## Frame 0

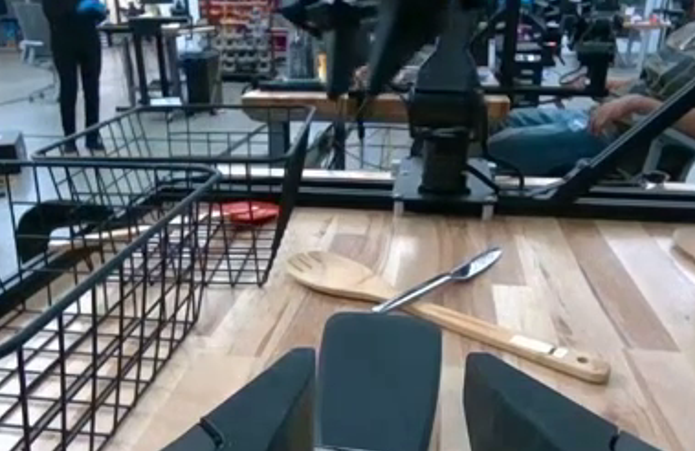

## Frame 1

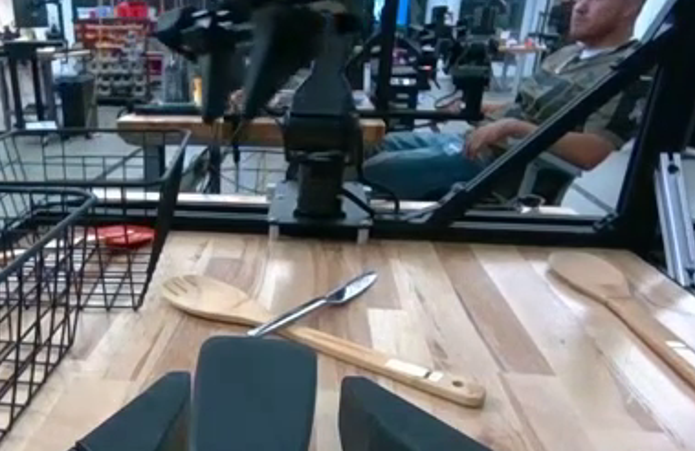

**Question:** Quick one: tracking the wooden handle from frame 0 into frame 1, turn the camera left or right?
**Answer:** left

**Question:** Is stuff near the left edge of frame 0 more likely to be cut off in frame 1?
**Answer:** yes

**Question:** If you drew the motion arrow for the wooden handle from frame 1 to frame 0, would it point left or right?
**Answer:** right

